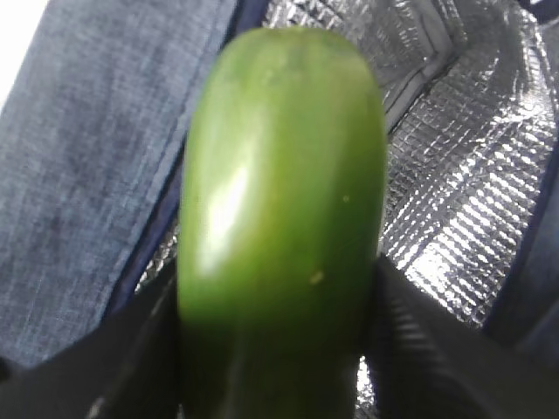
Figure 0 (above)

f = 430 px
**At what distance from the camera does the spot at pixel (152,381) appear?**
The spot at pixel (152,381) is at a depth of 0.083 metres.

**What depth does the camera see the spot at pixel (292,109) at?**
The spot at pixel (292,109) has a depth from the camera of 0.079 metres.

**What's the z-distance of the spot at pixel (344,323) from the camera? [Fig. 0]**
The range from the camera to the spot at pixel (344,323) is 0.092 metres.

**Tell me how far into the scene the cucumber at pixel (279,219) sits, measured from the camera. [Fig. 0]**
From the lens, the cucumber at pixel (279,219) is about 0.080 metres away.

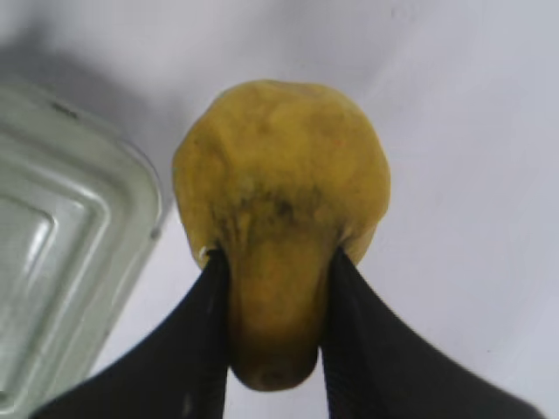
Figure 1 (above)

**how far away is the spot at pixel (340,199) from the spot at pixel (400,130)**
The spot at pixel (400,130) and the spot at pixel (340,199) sit about 0.149 metres from each other.

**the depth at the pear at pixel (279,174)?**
In this image, the depth of the pear at pixel (279,174) is roughly 0.108 metres.

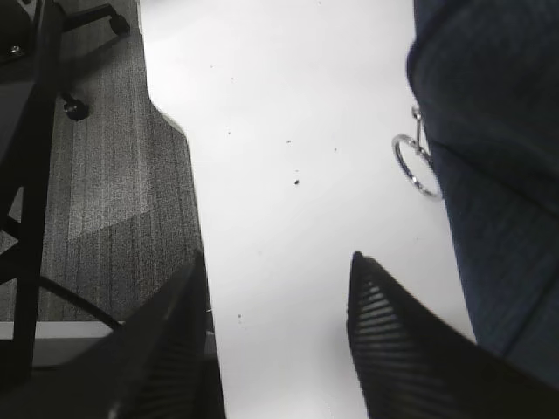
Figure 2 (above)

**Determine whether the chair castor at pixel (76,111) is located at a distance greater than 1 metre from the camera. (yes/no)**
yes

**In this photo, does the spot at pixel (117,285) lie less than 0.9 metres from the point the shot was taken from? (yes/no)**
no

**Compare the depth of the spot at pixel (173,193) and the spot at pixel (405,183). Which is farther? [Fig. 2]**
Comparing the spot at pixel (405,183) and the spot at pixel (173,193), the more distant object is the spot at pixel (173,193).

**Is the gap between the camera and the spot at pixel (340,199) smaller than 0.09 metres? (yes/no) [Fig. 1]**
no

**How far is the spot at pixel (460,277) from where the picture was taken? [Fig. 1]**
The distance from the camera to the spot at pixel (460,277) is 0.283 metres.

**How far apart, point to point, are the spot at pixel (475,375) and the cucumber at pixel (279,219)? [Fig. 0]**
The actual distance between the spot at pixel (475,375) and the cucumber at pixel (279,219) is close to 0.040 metres.

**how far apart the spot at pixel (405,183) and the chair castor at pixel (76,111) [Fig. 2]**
The spot at pixel (405,183) and the chair castor at pixel (76,111) sit about 1.696 metres from each other.

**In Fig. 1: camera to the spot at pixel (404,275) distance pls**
In camera coordinates, the spot at pixel (404,275) has a depth of 0.275 metres.

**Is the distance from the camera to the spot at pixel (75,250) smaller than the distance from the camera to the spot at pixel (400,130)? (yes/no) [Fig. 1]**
yes

